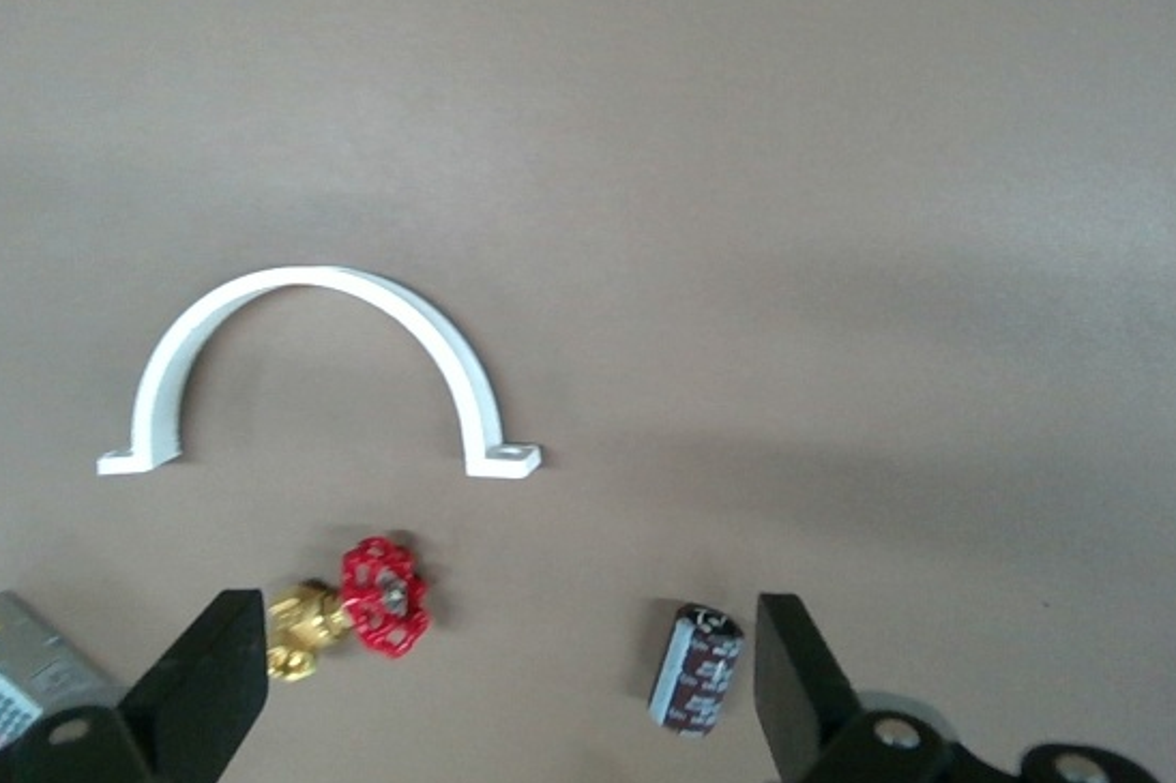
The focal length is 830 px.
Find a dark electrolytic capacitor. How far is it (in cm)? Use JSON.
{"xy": [696, 668], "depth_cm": 34.6}
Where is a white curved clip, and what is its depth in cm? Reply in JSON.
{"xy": [501, 460], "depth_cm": 35.3}
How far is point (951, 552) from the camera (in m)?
0.357
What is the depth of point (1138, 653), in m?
0.353
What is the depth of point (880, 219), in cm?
34.5
